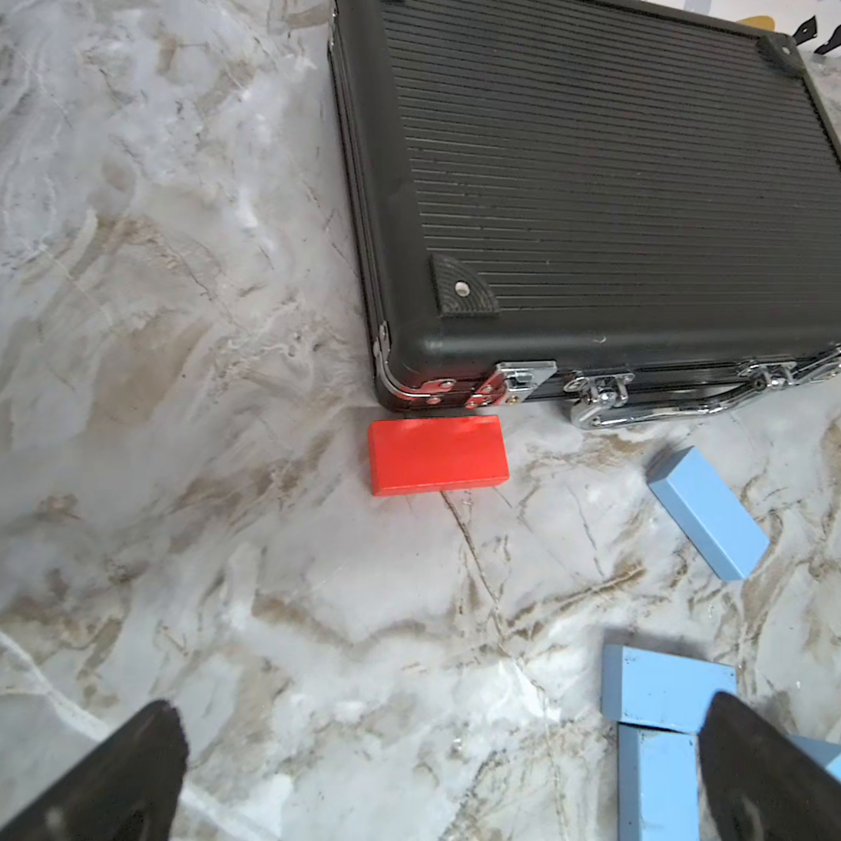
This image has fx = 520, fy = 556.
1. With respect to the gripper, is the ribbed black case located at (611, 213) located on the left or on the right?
Confirmed: right.
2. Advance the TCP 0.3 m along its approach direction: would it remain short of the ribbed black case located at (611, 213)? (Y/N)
N
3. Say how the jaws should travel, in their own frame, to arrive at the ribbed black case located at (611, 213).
It's 0.077 m right, 0.063 m up and 0.189 m forward.
